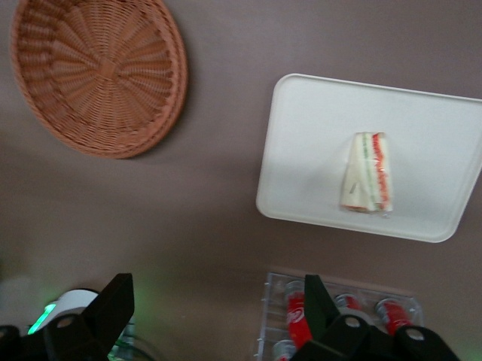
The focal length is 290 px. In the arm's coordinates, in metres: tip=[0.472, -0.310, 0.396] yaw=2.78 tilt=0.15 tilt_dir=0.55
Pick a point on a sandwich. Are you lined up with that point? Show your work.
Sandwich: pixel (366, 174)
Going straight down, the gripper lands at: (255, 152)
Error right in the picture ~ 0.184 m
Error up in the picture ~ -0.025 m
Picture right, in the arm's axes = (cos(yaw), sin(yaw)) = (cos(2.78), sin(2.78)) = (-0.935, 0.354)
Picture up, in the arm's axes = (-sin(yaw), cos(yaw)) = (-0.354, -0.935)
Move = error right * picture right + error up * picture up = 0.184 * (-0.935, 0.354) + (-0.025) * (-0.354, -0.935) = (-0.163, 0.089) m
New position = tip + move = (0.472, -0.310) + (-0.163, 0.089) = (0.309, -0.221) m
Distance to move = sqrt((-0.163)**2 + 0.089**2) = 0.186 m
Lined up (within 0.02 m)? 0.186 >= 0.02, so no
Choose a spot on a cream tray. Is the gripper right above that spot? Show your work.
Cream tray: pixel (316, 134)
Going straight down, the gripper lands at: (255, 152)
Error right in the picture ~ 0.109 m
Error up in the picture ~ 0.031 m
Picture right, in the arm's axes = (cos(yaw), sin(yaw)) = (cos(2.78), sin(2.78)) = (-0.935, 0.354)
Picture up, in the arm's axes = (-sin(yaw), cos(yaw)) = (-0.354, -0.935)
Move = error right * picture right + error up * picture up = 0.109 * (-0.935, 0.354) + 0.031 * (-0.354, -0.935) = (-0.113, 0.010) m
New position = tip + move = (0.472, -0.310) + (-0.113, 0.010) = (0.359, -0.300) m
Distance to move = sqrt((-0.113)**2 + 0.010**2) = 0.113 m
Lined up (within 0.02 m)? 0.113 >= 0.02, so no
